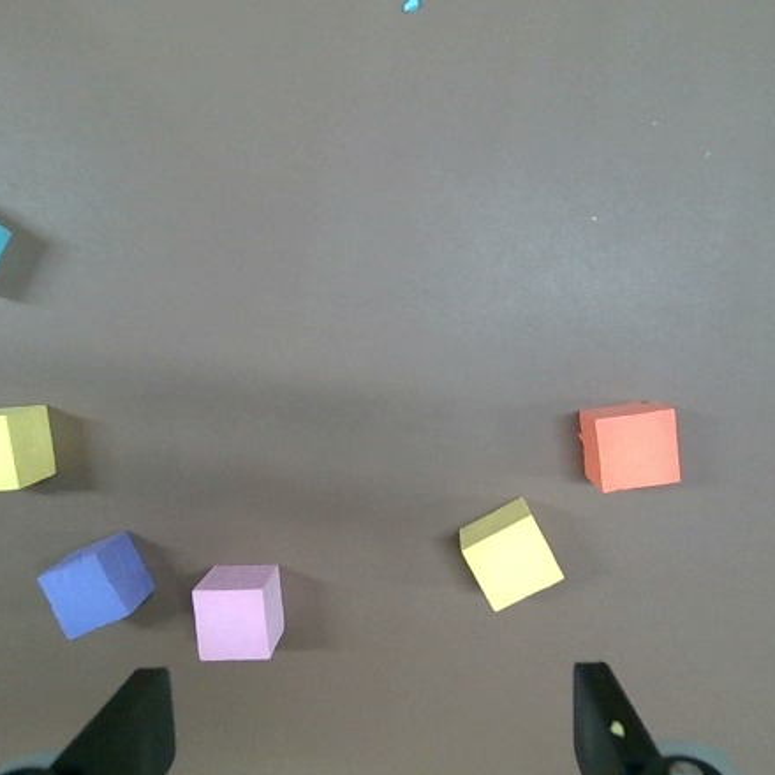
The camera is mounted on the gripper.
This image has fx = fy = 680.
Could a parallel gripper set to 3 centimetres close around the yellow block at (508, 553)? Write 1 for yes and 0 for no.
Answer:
0
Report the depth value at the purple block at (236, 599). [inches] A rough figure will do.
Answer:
22
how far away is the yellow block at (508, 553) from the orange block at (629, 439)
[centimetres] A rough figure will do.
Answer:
13
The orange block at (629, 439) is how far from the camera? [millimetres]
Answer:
524
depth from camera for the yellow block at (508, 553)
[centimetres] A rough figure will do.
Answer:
54
